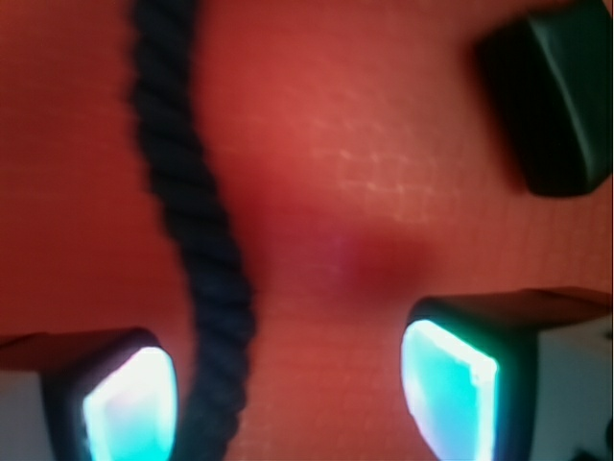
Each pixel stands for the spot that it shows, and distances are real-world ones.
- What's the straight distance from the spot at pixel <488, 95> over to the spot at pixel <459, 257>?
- Just about 5.0 centimeters.
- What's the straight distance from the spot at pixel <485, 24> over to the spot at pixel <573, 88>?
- Just about 3.3 centimeters.
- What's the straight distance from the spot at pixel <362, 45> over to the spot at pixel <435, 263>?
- Just about 6.9 centimeters.
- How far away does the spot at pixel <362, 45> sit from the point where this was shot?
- Roughly 8.9 centimeters from the viewpoint.
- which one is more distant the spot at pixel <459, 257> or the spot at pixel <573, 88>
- The spot at pixel <459, 257> is the farther one.
